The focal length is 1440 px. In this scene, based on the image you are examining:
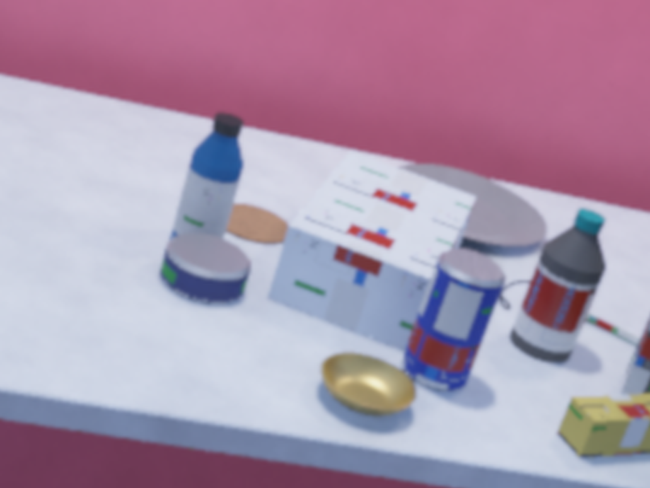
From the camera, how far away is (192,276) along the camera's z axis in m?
1.358

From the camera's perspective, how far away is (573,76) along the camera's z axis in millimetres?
1918

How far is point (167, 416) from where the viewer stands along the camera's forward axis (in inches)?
46.95

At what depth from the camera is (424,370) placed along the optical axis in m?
1.341

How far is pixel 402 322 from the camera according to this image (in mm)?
1389

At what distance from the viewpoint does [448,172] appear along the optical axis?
1.817 meters

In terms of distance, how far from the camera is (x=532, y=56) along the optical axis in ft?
6.223

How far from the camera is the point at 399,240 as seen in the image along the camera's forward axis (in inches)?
56.00

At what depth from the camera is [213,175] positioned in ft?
4.643
